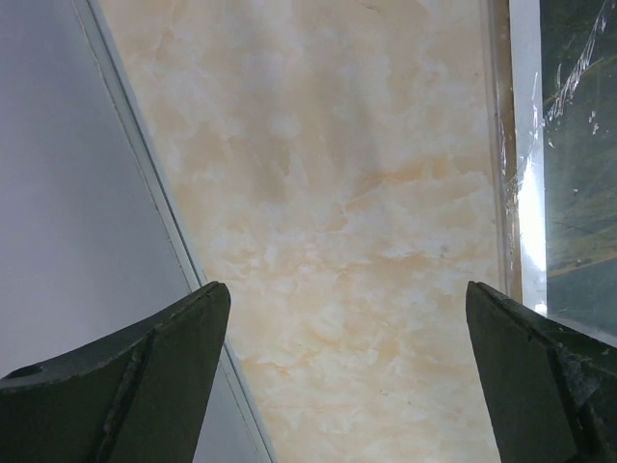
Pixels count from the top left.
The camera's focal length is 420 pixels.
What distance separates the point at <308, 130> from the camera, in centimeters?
Roughly 22.5 centimeters from the viewpoint.

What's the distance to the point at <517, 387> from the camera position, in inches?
Maybe 3.8 inches.

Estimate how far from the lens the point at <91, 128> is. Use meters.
Around 0.293 meters.

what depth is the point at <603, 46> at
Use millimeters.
Estimated at 163 millimeters.

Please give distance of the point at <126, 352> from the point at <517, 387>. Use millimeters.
The distance is about 88 millimeters.

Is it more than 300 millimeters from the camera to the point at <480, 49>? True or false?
false

